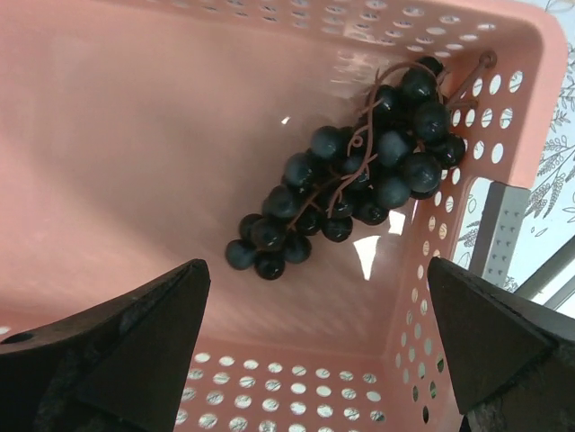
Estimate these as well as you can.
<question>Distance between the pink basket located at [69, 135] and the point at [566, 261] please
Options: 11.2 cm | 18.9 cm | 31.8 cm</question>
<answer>31.8 cm</answer>
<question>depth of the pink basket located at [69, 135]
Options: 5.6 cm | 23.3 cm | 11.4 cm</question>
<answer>23.3 cm</answer>
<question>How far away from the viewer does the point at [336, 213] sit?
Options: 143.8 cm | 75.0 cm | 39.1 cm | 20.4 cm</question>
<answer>20.4 cm</answer>
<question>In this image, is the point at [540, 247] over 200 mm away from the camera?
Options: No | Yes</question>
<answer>Yes</answer>
